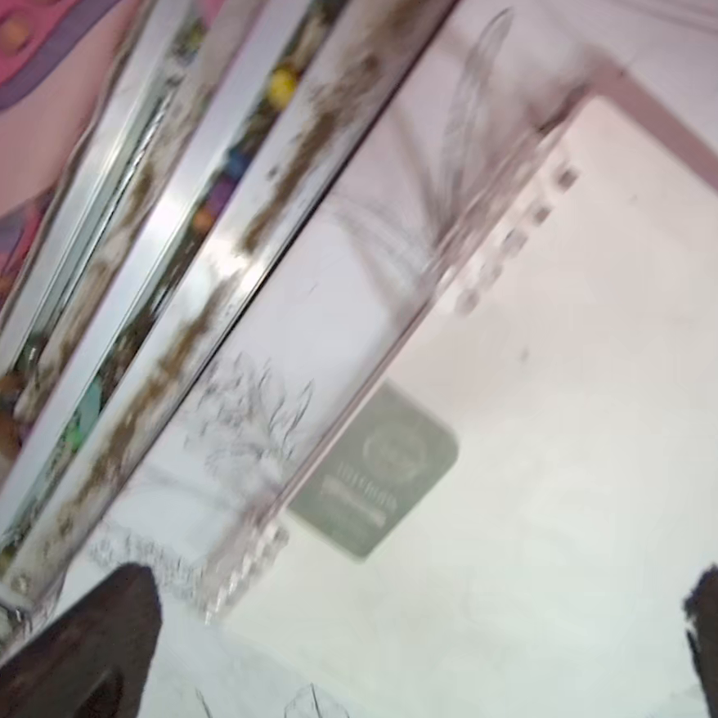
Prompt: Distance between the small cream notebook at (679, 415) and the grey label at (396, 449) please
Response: ~0.080 m

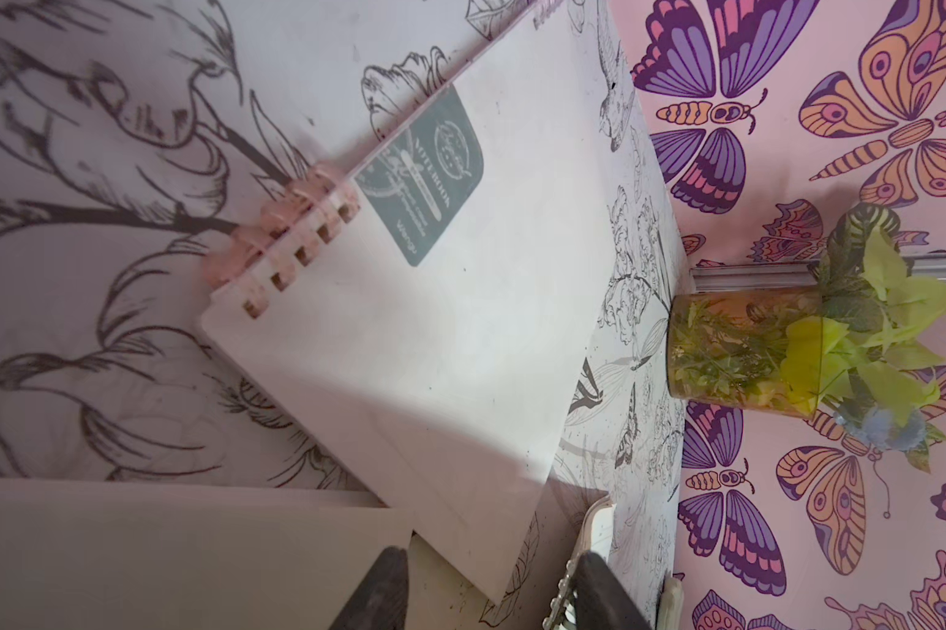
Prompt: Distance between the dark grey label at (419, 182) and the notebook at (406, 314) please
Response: ~0.044 m

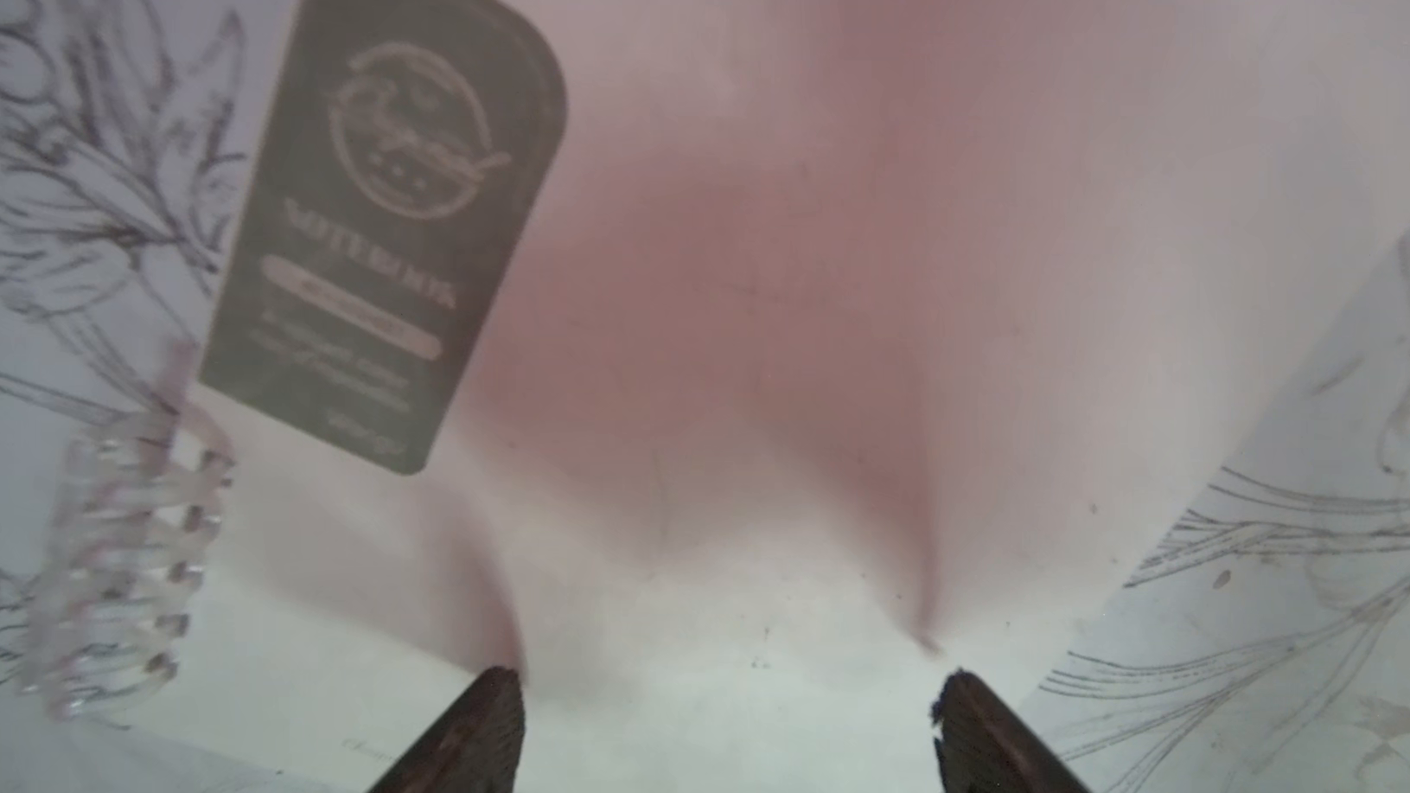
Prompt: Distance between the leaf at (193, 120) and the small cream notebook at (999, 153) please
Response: ~0.107 m

